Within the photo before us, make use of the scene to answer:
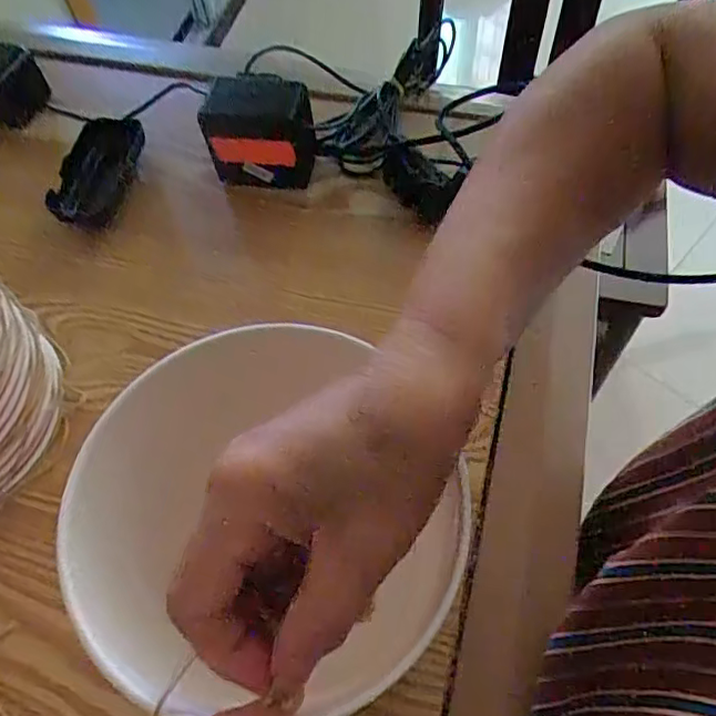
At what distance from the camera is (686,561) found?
269mm

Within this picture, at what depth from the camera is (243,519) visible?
19.2 cm

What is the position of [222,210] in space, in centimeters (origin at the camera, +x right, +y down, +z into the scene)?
(-11.2, -12.2, 51.1)

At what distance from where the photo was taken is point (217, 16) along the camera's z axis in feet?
7.202

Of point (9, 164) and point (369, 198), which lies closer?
point (369, 198)

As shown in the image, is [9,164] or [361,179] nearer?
[361,179]

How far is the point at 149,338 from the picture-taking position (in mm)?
454

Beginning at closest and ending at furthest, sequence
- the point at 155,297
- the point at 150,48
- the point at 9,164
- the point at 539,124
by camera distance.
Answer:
the point at 539,124 < the point at 155,297 < the point at 9,164 < the point at 150,48

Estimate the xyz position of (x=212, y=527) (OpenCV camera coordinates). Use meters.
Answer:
(-0.045, 0.053, 0.193)

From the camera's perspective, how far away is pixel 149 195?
20.81 inches

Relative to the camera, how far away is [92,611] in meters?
0.230

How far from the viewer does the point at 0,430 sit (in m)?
0.364

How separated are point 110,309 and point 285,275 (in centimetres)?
13.6

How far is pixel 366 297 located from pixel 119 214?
8.87 inches

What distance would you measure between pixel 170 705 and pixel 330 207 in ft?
1.233

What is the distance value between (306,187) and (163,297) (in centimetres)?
14.7

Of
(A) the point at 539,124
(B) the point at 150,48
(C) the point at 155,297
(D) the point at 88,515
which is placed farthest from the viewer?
(B) the point at 150,48

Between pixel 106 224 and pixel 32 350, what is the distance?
158 millimetres

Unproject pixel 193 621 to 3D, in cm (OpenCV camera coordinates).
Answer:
(-5.3, 8.4, 19.8)

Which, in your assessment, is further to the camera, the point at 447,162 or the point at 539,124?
the point at 447,162

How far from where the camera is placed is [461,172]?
1.586 feet

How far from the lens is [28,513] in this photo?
39.0 cm

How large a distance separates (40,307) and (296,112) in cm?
24.6
